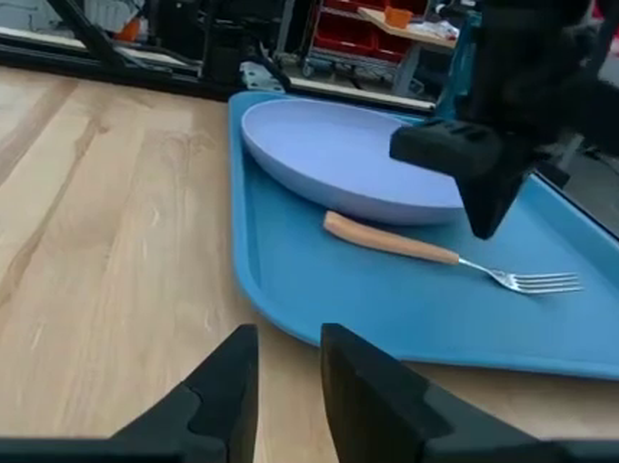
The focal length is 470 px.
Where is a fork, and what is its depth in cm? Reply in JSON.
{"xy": [533, 283], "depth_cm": 36.6}
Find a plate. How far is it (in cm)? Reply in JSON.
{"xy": [318, 143], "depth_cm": 49.6}
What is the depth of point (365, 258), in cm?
34.9
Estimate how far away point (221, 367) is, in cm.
8.2
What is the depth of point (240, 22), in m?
0.569
